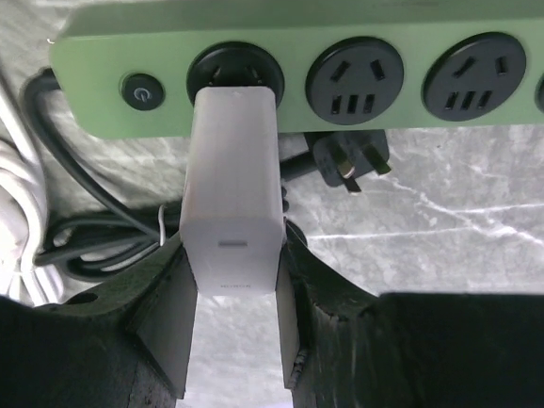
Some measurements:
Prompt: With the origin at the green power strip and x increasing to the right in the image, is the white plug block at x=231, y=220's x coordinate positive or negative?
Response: Positive.

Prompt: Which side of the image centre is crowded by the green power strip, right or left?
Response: Left.

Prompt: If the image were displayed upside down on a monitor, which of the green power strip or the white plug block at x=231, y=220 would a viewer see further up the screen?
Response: The white plug block.

